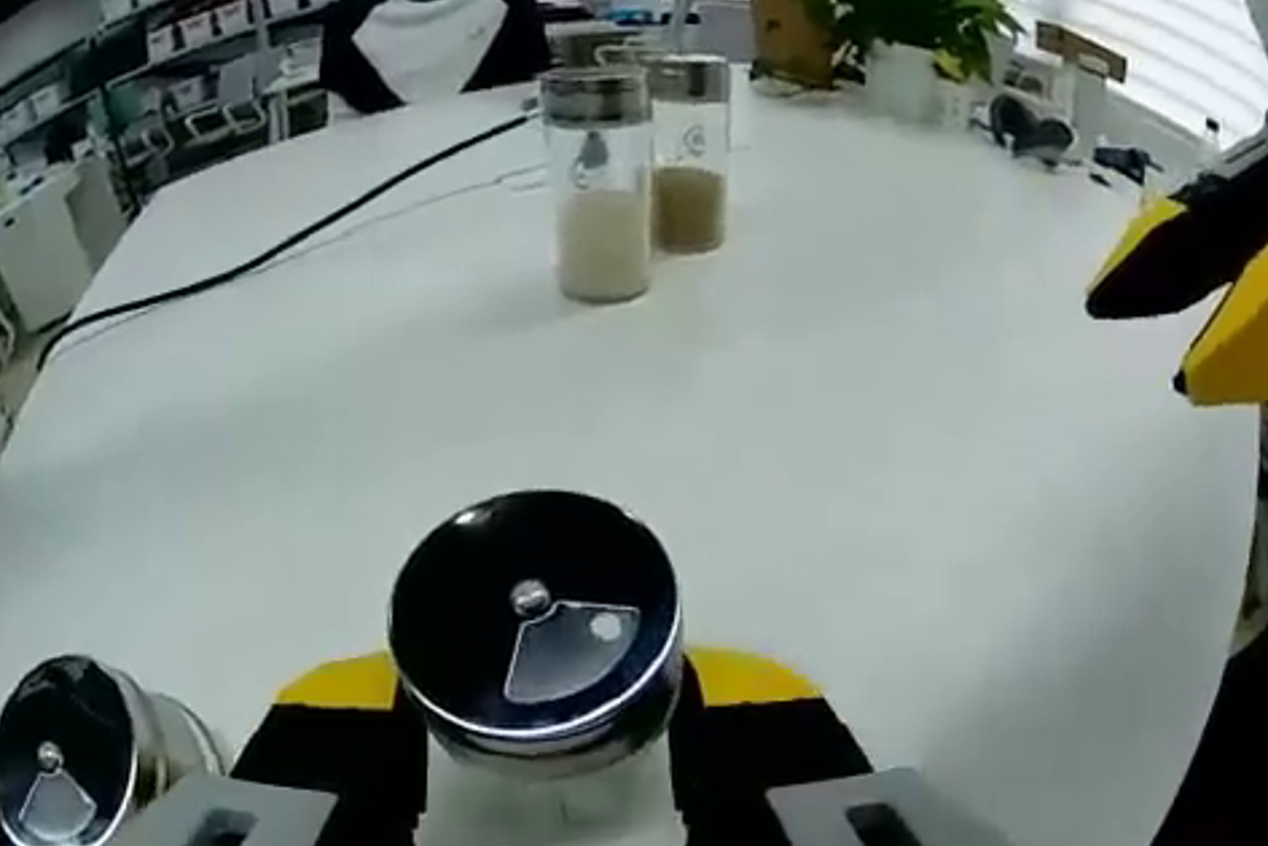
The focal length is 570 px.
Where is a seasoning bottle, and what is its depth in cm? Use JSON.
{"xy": [592, 108], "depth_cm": 23.3}
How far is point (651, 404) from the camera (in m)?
0.236
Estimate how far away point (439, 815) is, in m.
0.119
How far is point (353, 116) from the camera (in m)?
0.980
